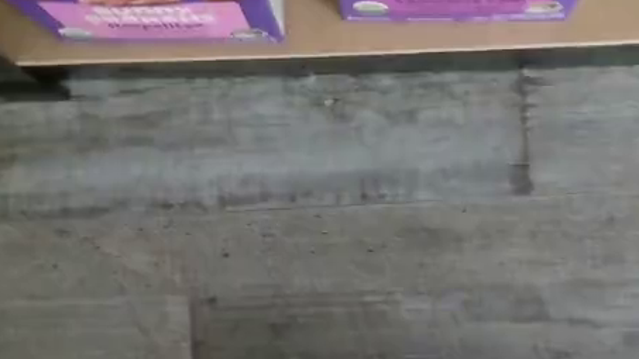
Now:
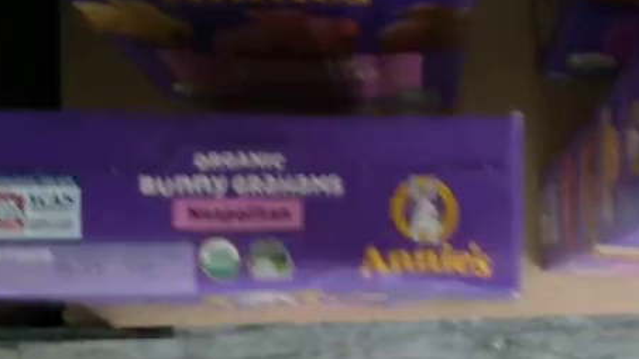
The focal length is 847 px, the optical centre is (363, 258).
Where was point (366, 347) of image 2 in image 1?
[225, 105]
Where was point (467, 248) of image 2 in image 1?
out of view
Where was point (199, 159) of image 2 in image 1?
out of view
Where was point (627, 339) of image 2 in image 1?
[425, 97]
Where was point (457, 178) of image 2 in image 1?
out of view
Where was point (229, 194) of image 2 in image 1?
out of view
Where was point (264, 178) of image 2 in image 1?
out of view
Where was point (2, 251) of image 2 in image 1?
out of view
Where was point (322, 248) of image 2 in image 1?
out of view
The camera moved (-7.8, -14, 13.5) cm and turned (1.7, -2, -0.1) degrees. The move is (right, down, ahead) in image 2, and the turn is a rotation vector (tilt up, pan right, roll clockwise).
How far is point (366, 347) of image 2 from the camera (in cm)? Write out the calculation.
Same point in image 1: (225, 105)
Lens distortion: small
Without the rotation = (225, 105) rotated by (-1.7, 2, 0.1) degrees = (256, 131)
Parallax in y = 131 - 347 = -216 px
Pixels from centre = 131 - 258 = -127 px
Depth = (focal length × move down - pixels from centre × move ahead) / parallax = (847 × (-14) - (-127) × 13.5) / (-216) = (-11858 - (-1714.5)) / (-216) = -10143.5 / (-216) = 47.0 cm
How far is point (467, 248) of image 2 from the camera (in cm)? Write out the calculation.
Same point in image 1: out of view, so can't triangulate
Depth by eye ≈ 20.4 cm
